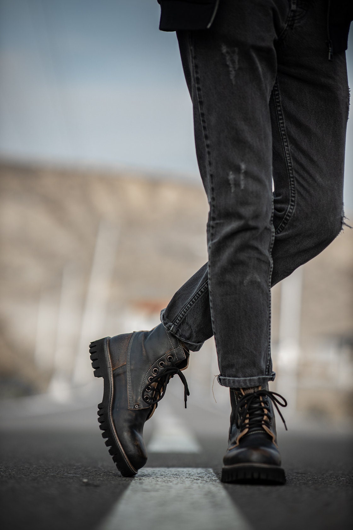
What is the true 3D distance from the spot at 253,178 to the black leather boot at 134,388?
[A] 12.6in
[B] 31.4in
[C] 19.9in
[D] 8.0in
C
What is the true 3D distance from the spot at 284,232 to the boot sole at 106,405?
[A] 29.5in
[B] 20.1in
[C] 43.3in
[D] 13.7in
B
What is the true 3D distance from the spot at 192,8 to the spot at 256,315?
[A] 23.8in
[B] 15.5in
A
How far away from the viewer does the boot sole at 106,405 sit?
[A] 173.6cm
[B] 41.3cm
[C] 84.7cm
A
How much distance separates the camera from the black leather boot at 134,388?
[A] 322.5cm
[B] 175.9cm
B
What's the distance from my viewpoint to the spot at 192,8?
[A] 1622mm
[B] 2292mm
A
